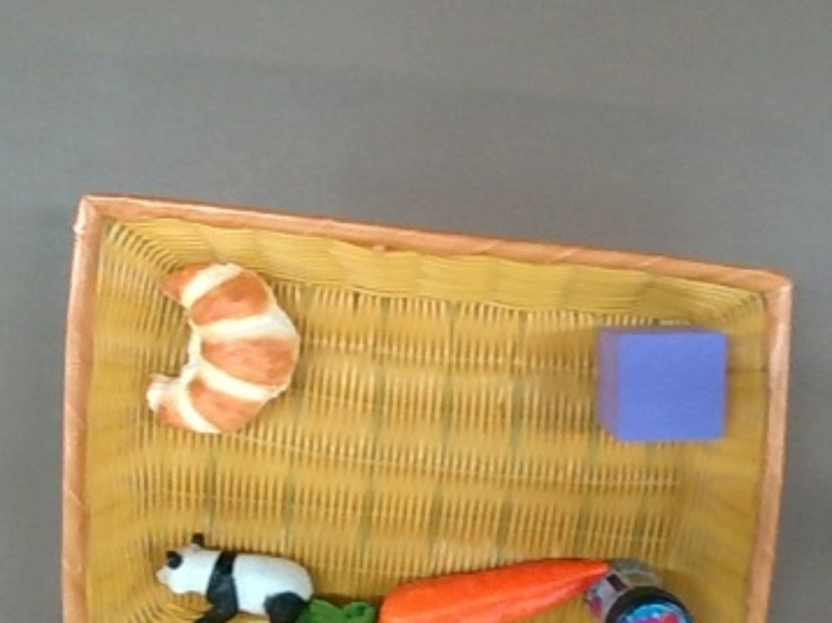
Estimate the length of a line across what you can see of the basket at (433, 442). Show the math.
True size ≈ 39.7 cm
Edges: (66, 446), (777, 505)
Size in pixels = √((777 − 66)² + (505 − 446)²) = 713 px
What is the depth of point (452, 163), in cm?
55.2
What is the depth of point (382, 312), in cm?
55.1
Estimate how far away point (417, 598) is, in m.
0.540
